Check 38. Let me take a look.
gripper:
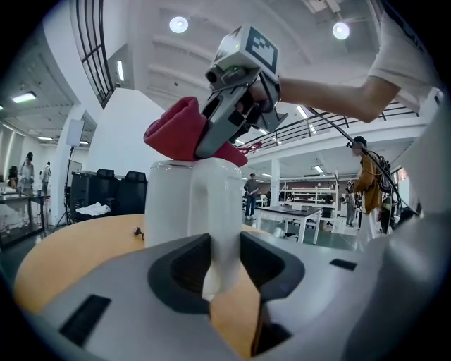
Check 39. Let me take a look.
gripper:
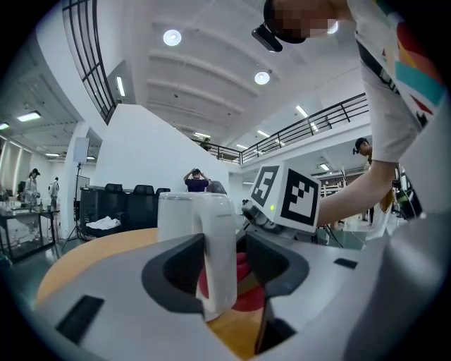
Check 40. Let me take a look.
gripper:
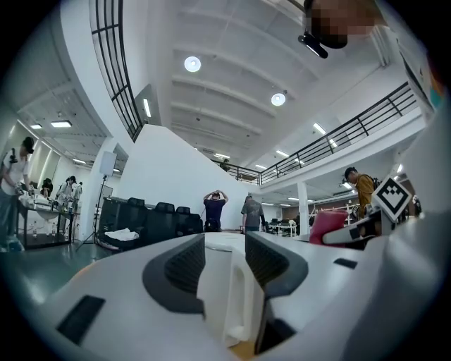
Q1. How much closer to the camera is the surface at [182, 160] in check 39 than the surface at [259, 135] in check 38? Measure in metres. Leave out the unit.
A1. 4.77

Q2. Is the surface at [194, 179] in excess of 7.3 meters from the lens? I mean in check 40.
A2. No.

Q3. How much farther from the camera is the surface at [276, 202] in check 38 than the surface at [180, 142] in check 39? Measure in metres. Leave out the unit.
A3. 0.69

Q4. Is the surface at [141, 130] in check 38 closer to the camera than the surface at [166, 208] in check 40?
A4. No.

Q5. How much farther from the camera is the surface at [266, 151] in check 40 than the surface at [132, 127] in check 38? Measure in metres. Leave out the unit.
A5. 4.10

